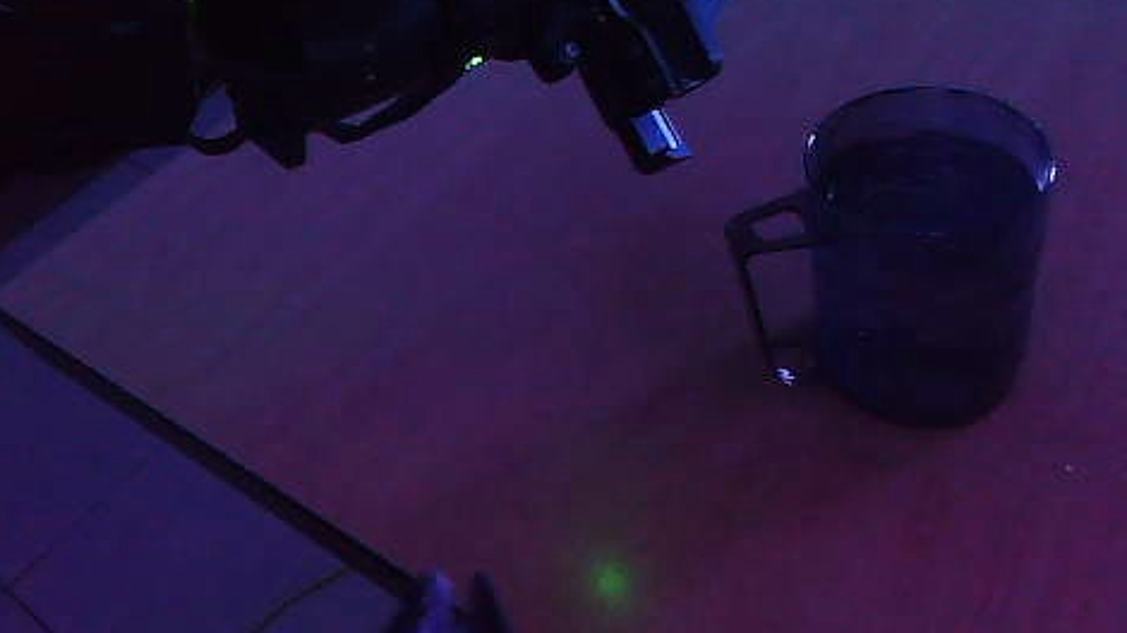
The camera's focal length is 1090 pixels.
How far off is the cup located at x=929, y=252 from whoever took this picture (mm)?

Roughly 339 millimetres

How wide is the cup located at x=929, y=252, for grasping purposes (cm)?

Roughly 10.0 centimetres

